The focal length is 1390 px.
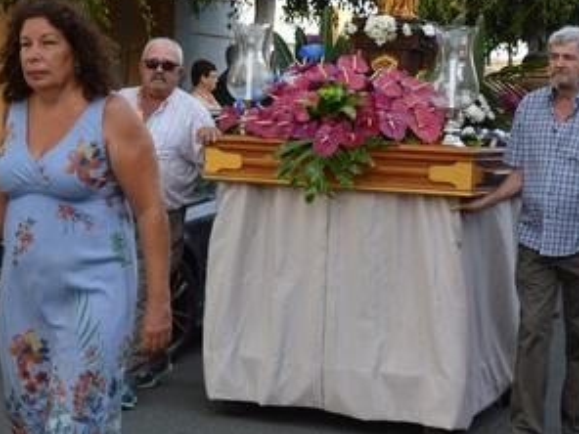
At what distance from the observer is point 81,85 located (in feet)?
13.1

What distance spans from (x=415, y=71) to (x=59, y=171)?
14.6ft

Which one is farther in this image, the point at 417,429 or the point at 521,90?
the point at 521,90

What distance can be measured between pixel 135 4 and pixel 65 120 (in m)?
15.4

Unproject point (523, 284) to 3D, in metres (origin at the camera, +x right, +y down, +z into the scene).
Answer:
(1.08, 0.31, 6.58)

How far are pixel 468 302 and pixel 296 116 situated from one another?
119 centimetres

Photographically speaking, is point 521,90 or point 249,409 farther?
point 521,90

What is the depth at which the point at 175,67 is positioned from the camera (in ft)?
24.3

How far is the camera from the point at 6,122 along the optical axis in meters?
4.06

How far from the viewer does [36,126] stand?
398 centimetres

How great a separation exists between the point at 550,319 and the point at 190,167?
7.08 feet

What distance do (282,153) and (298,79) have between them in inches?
15.6

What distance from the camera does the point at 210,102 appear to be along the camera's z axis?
9444 millimetres

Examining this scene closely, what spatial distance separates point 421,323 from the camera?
21.8 feet

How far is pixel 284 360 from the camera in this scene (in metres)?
6.89

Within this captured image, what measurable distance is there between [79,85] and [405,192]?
2.84 metres

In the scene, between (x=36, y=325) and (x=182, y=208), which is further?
(x=182, y=208)

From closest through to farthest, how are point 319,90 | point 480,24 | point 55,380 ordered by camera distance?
1. point 55,380
2. point 319,90
3. point 480,24

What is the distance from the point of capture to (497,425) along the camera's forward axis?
7.22 metres

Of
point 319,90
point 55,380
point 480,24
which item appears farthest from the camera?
point 480,24

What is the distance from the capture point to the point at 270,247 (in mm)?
6922

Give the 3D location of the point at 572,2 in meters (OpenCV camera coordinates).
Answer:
(5.50, -4.19, 27.50)

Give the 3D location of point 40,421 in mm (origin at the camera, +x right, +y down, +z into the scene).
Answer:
(-697, 572, 3884)
